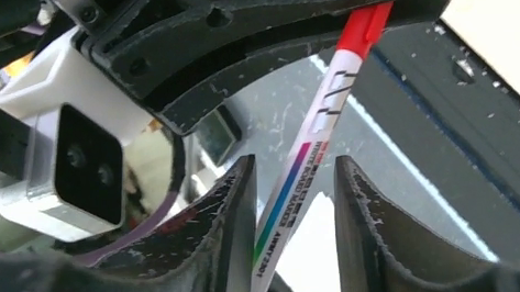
Compute the depth of the red cap at pixel (x=366, y=22) in camera coordinates. Report lengths in cm. Round it. 17 cm
Planning a pinch grasp: is the red cap at pixel (x=366, y=22) narrower than the 3 cm finger gap? yes
